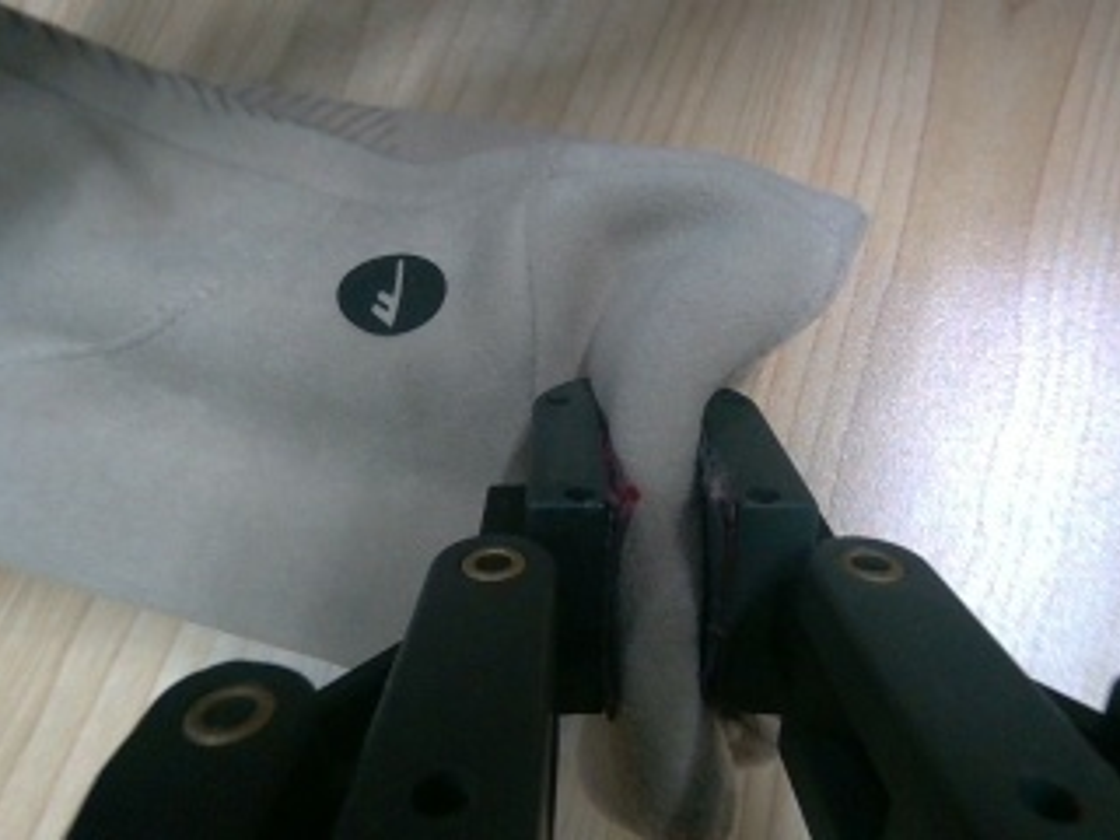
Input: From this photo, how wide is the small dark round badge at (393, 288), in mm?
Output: around 17 millimetres
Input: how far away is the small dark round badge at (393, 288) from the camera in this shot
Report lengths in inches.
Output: around 4.7 inches
